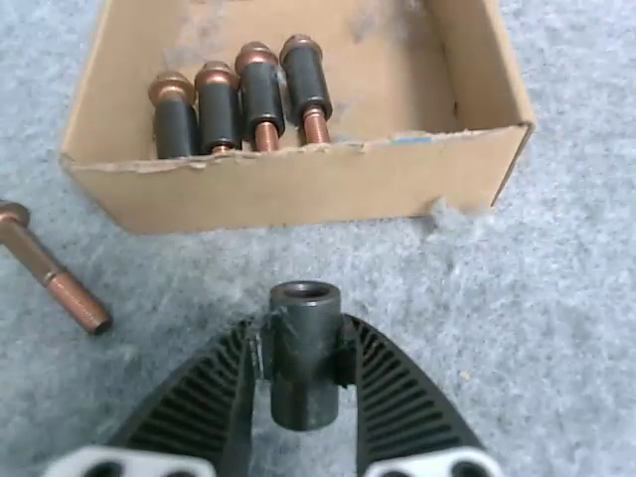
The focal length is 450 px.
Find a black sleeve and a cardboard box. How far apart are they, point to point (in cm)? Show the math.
Black sleeve: pixel (303, 368), depth ≈ 10.9 cm
Cardboard box: pixel (298, 190), depth ≈ 15.6 cm
Difference in the image plane ≈ 4.9 cm
Depth difference = 15.6 − 10.9 = 4.7 cm
Total distance = √(difference in the image plane² + depth difference²) = √(4.9² + 4.7²) = 6.8 cm
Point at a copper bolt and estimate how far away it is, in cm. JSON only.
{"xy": [50, 269], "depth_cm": 16.8}
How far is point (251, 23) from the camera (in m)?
0.247
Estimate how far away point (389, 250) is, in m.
0.174
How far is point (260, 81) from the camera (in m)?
0.198
